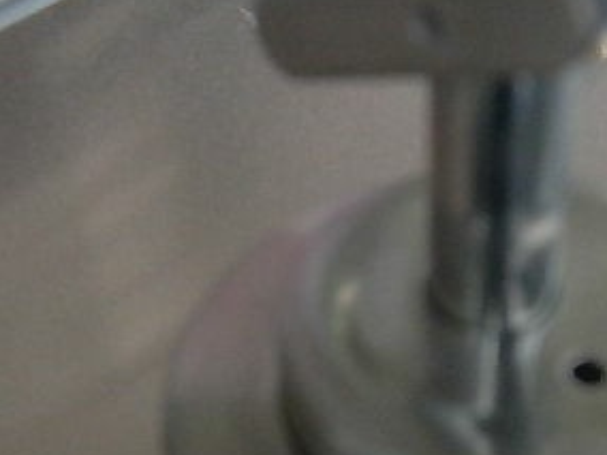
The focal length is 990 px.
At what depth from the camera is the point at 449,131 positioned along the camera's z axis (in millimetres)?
98

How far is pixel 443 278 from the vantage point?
0.352 feet

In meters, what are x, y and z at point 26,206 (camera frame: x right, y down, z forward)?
(-0.070, -0.005, 0.256)

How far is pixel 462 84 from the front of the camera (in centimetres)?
9.4

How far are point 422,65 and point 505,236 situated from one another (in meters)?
0.020

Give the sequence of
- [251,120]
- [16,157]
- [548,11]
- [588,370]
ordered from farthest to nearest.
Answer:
[251,120] → [16,157] → [588,370] → [548,11]

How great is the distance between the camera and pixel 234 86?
284 mm

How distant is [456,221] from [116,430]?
0.205m

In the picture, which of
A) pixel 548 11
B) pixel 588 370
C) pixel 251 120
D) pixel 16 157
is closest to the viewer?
pixel 548 11

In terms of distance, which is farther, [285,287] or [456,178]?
[285,287]

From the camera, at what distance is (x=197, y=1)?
0.272 metres

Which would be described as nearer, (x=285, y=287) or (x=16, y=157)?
(x=285, y=287)

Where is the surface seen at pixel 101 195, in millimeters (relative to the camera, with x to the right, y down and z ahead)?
(-53, -8, 267)

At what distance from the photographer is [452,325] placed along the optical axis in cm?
10.9

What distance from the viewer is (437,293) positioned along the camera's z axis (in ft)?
0.361

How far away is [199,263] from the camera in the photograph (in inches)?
11.44

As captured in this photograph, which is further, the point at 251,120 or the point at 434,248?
the point at 251,120

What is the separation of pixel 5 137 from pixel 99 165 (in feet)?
0.086

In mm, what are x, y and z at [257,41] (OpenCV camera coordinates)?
(-13, -53, 285)

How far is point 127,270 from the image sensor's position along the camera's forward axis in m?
0.277

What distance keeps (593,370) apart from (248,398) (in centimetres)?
4.0

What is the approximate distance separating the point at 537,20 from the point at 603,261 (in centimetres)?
4.2
